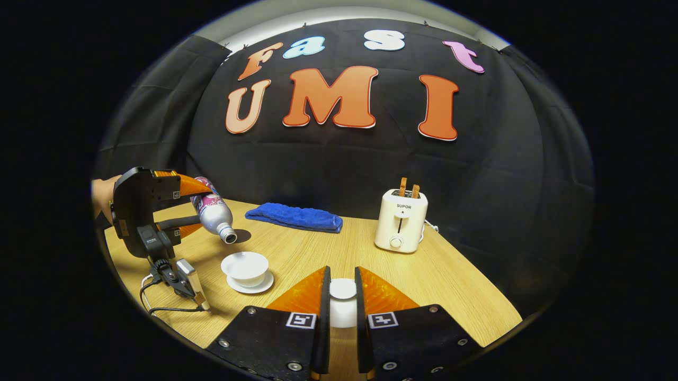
**Question:** Looking at this photo, is the spot at column 357, row 211 farther from the camera than the spot at column 308, row 258?
a: Yes b: No
**Answer:** a

**Question:** Tell me by how much the spot at column 308, row 103 is farther from the camera than the spot at column 405, row 125.
a: 4.6 cm b: 7.5 cm c: 2.8 cm
**Answer:** b

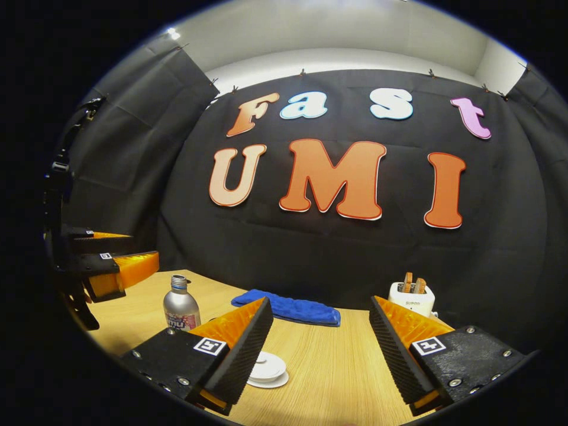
**Question:** Looking at this photo, is the spot at column 255, row 265 farther from the camera than the spot at column 410, row 199?
a: No b: Yes
**Answer:** b

**Question:** Tell me by how much the spot at column 212, row 107 is farther from the camera than the spot at column 288, row 326.
a: 678.1 cm b: 71.6 cm c: 151.5 cm d: 320.6 cm
**Answer:** b

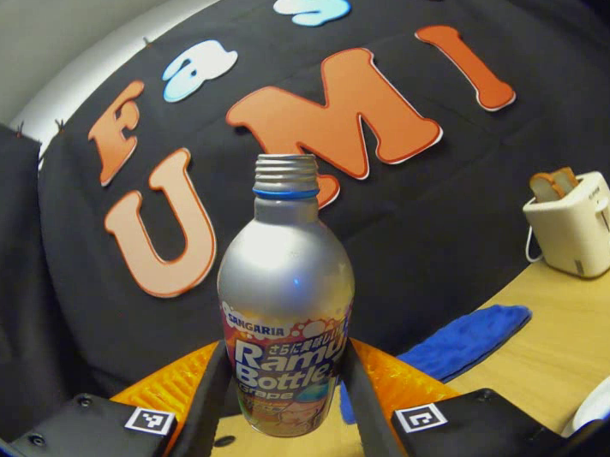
**Question:** Looking at this photo, is the spot at column 457, row 133 farther from the camera than the spot at column 275, row 414?
a: No b: Yes
**Answer:** b

